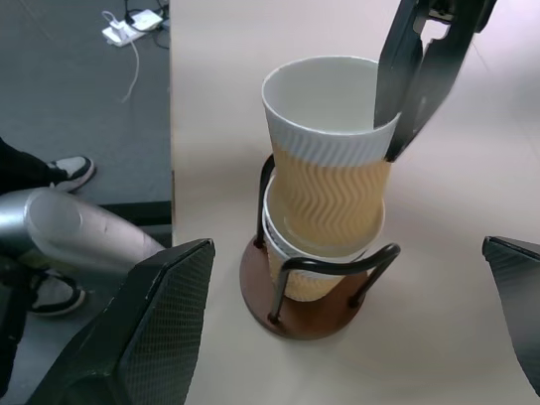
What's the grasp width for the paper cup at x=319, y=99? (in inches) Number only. 2.0
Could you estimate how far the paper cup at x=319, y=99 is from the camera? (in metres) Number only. 0.203
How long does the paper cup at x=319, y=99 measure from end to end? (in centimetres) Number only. 9.9
